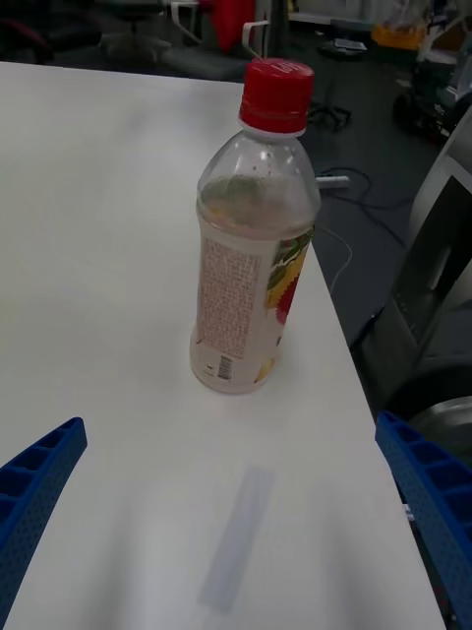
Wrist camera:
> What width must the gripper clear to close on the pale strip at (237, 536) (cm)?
1.8 cm.
